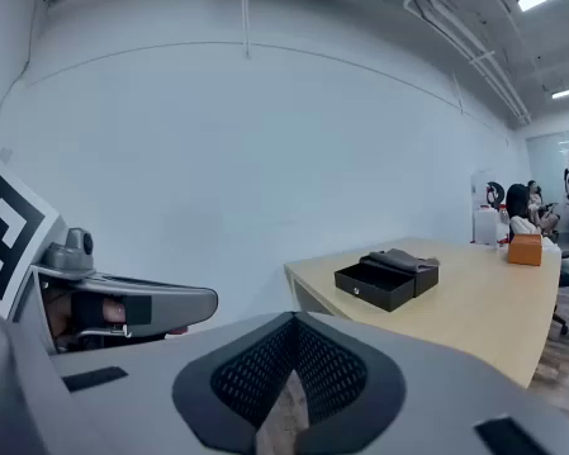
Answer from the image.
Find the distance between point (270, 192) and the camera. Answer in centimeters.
Roughly 67.7 cm.

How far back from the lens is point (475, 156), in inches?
That's 41.8 in.

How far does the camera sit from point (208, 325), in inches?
Estimated at 26.1 in.

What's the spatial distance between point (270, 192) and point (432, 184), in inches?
That's roughly 37.7 in.

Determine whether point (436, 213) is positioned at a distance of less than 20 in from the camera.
no

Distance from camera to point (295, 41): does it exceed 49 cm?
yes

